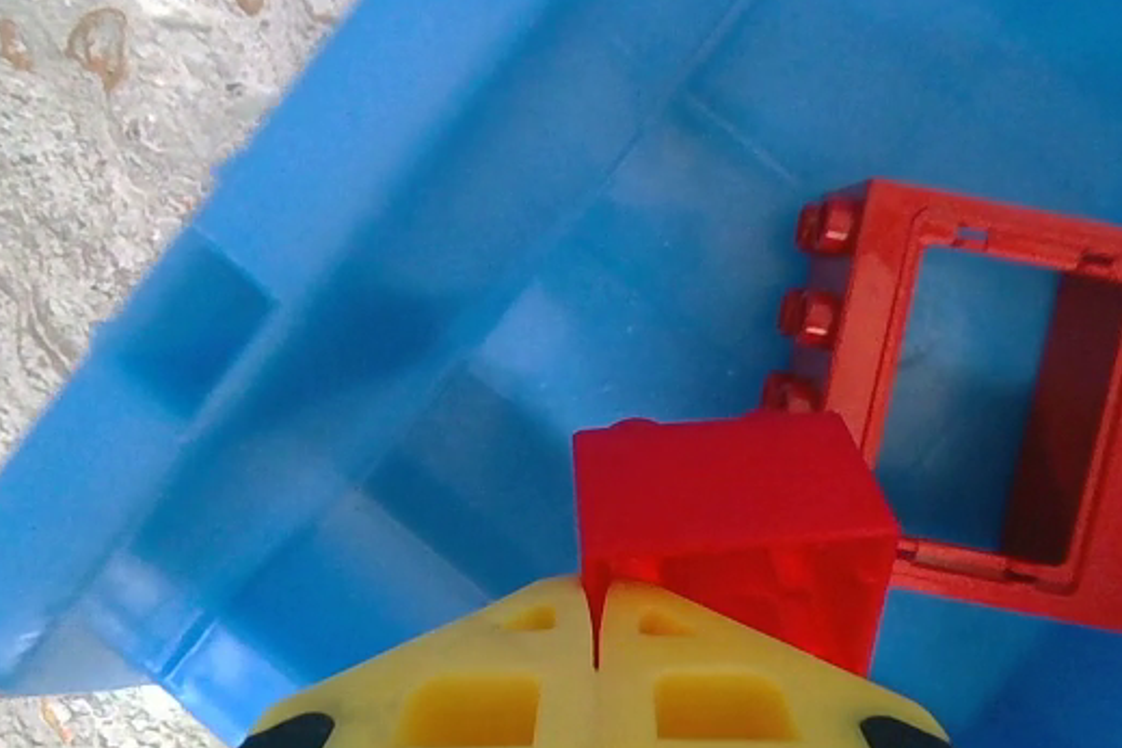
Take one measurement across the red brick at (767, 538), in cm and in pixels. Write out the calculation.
Actual span ≈ 3.4 cm
Edge pixels: (578, 529), (895, 545)
Apparent span = sqrt((895 - 578)^2 + (545 - 529)^2) = 317 px
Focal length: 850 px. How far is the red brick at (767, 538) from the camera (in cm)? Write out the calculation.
Distance = focal length * actual span / apparent span = 850 * 3.4 / 317 = 9.1 cm
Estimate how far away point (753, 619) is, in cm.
9.4
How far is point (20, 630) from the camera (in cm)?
6.2
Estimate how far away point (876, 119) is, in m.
0.163
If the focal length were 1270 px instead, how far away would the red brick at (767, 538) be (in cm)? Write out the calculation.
Distance = focal length * actual span / apparent span = 1270 * 3.4 / 317 = 13.6 cm
